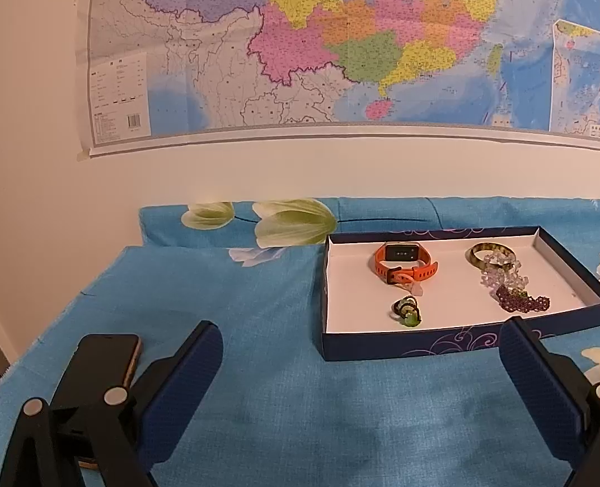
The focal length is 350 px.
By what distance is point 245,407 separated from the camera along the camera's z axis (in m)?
0.237

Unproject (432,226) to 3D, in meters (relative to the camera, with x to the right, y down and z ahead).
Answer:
(0.190, -0.024, 0.472)

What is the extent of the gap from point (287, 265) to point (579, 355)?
0.339 m

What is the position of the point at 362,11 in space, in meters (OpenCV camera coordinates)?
(0.073, -0.313, 0.383)

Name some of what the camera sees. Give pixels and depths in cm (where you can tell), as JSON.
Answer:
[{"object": "phone", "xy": [103, 369], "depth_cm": 26.2}, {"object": "orange watch", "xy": [404, 261]}, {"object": "dark blue tray", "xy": [413, 348], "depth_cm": 26.3}, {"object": "green bangle", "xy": [488, 247]}, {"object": "blue floral cloth", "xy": [300, 423], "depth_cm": 22.2}, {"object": "purple bead bracelet", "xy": [522, 301]}]

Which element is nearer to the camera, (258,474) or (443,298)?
(258,474)

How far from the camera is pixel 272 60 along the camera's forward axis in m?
0.433

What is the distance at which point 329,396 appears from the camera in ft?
0.796

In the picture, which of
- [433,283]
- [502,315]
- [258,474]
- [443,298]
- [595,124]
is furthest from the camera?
[595,124]

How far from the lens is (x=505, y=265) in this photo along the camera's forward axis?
1.171ft

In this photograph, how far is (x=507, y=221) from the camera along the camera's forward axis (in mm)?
457

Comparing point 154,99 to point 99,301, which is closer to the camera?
point 99,301

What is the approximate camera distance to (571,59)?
353 millimetres

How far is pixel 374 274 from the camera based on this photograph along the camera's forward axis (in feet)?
1.268

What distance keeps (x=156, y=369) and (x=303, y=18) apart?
46.5cm

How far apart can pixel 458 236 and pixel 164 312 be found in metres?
0.365

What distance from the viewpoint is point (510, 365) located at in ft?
0.300

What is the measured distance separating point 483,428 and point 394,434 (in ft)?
0.211
